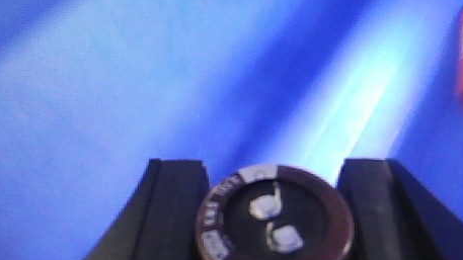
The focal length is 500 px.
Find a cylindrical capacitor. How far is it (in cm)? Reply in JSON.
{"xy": [276, 226], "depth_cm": 8.8}
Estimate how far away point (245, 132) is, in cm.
30.3
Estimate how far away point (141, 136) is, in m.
0.294
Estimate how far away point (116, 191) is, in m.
0.267
